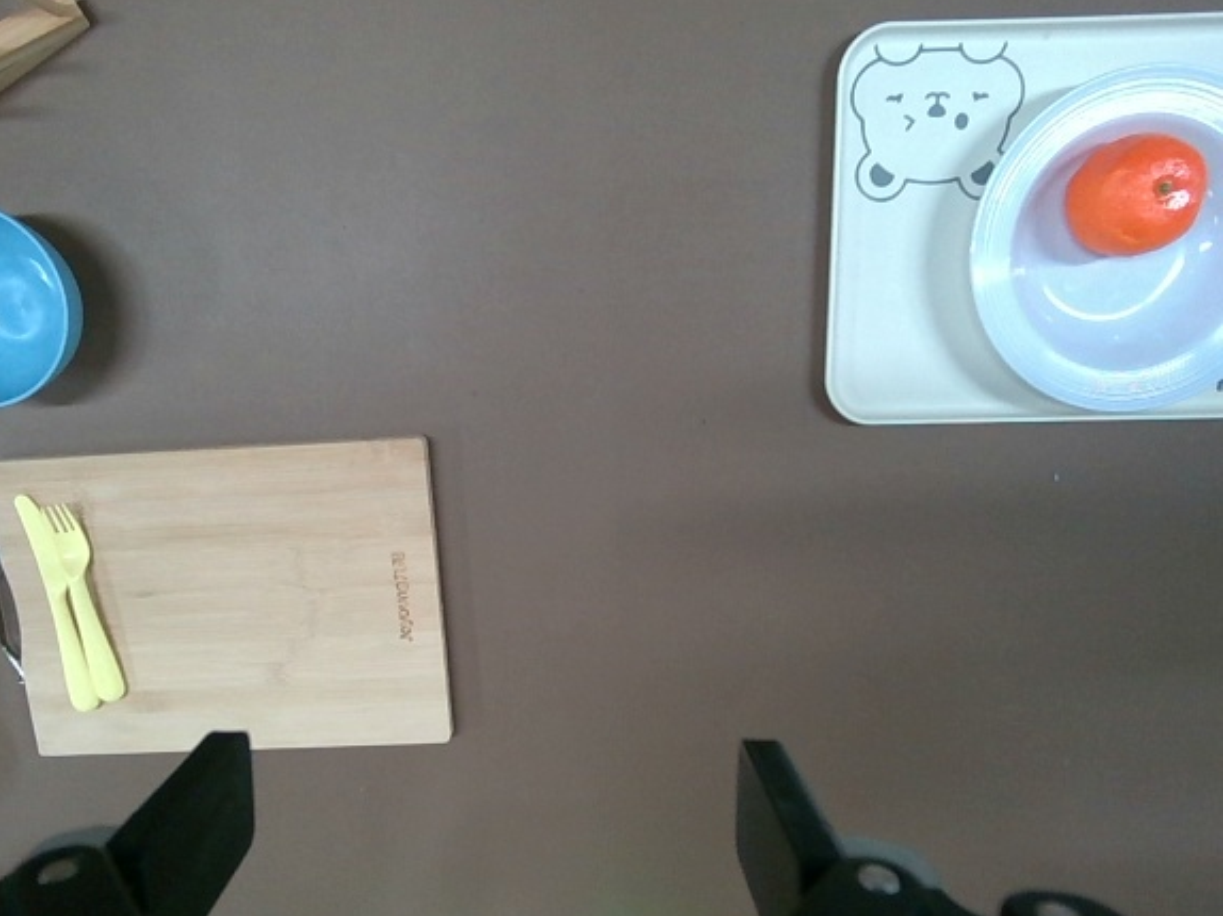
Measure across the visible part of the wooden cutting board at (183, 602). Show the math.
Physical size ≈ 32.3 cm
Opposite edges: (18, 612), (437, 589)
Size in pixels = √((437 − 18)² + (612 − 589)²) = 420 px
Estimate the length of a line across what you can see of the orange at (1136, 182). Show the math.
Physical size ≈ 7.2 cm
Opposite edges: (1136, 135), (1136, 252)
Size in pixels = 252 − 135 = 117 px
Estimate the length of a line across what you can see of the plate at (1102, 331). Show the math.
Physical size ≈ 22.2 cm
Opposite edges: (1096, 79), (1096, 410)
Size in pixels = 410 − 79 = 331 px
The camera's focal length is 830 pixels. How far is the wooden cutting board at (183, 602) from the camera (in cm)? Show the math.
Distance = focal length × physical size ÷ size in pixels = 830 × 32.3 ÷ 420 = 63.8 cm
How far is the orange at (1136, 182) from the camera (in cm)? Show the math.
Distance = focal length × physical size ÷ size in pixels = 830 × 7.2 ÷ 117 = 51.1 cm
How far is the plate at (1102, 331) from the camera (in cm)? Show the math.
Distance = focal length × physical size ÷ size in pixels = 830 × 22.2 ÷ 331 = 55.7 cm
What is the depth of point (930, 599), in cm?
62.1
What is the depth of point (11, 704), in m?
0.66
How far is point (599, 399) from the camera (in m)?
0.60
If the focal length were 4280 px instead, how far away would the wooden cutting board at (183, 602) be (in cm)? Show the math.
Distance = focal length × physical size ÷ size in pixels = 4280 × 32.3 ÷ 420 = 329.2 cm
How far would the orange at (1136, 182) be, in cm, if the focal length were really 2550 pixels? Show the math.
Distance = focal length × physical size ÷ size in pixels = 2550 × 7.2 ÷ 117 = 156.9 cm
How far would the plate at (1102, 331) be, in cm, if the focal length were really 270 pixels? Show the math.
Distance = focal length × physical size ÷ size in pixels = 270 × 22.2 ÷ 331 = 18.1 cm
